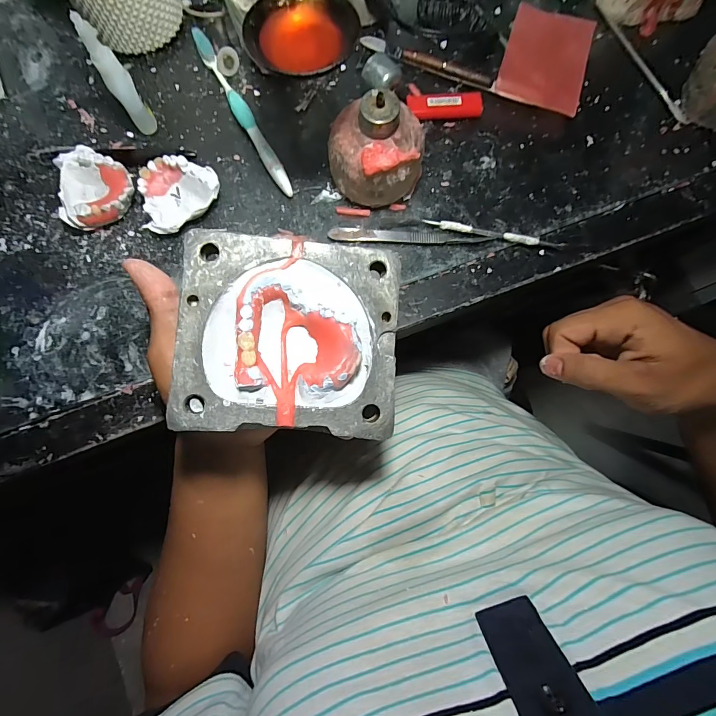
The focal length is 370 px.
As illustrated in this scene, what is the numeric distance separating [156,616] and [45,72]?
49.2cm

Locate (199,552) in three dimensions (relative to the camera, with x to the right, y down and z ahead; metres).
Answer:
(-0.120, 0.146, 0.274)

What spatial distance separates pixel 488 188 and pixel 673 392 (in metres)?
0.210

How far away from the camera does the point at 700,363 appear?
248 mm

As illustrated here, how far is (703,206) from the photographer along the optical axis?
33.0 cm

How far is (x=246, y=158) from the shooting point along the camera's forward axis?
32.7cm

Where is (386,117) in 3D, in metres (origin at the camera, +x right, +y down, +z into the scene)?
(0.019, -0.169, 0.260)

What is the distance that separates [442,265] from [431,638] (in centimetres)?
25.9

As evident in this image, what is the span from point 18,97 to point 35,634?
92.5 cm

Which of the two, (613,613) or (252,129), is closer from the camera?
(613,613)

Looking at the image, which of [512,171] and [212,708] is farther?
[512,171]

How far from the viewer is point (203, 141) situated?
0.329 m

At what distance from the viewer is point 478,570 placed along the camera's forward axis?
0.721ft

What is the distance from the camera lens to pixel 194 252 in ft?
0.686

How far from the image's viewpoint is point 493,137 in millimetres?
338

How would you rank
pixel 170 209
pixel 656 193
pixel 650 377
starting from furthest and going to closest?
pixel 656 193 → pixel 170 209 → pixel 650 377

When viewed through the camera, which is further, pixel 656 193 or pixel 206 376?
pixel 656 193

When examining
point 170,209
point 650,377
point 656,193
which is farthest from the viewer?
point 656,193

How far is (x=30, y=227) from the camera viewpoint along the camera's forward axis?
12.07 inches

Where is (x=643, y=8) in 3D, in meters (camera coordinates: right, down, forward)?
(0.258, -0.317, 0.344)

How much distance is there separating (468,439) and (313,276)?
0.183m

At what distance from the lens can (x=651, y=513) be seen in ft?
0.754

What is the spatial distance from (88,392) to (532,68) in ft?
1.557
